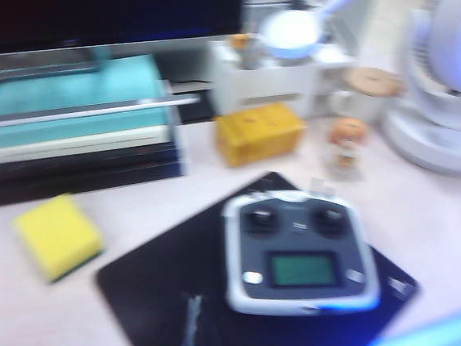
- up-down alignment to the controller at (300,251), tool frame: 23cm down.
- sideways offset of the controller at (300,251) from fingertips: 9cm to the right.
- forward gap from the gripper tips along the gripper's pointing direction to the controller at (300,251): 26cm.
